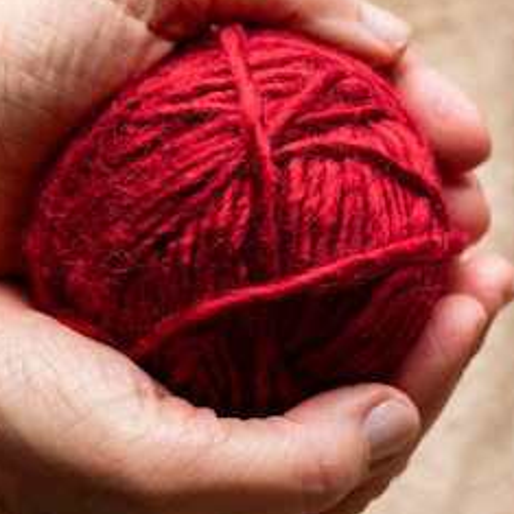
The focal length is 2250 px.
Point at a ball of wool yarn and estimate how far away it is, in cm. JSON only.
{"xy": [246, 222], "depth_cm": 45.8}
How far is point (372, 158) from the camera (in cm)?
46.7
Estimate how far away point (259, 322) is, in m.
0.463
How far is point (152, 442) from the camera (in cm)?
45.3
